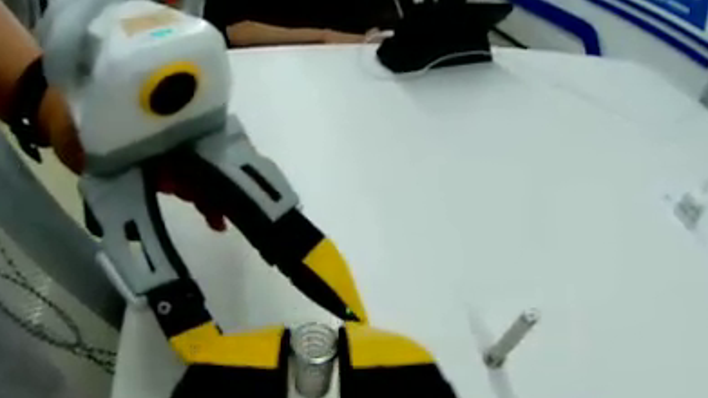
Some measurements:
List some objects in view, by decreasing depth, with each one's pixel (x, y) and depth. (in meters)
1. metal cylindrical rod: [497, 353]; 0.198 m
2. black wristband: [31, 87]; 0.196 m

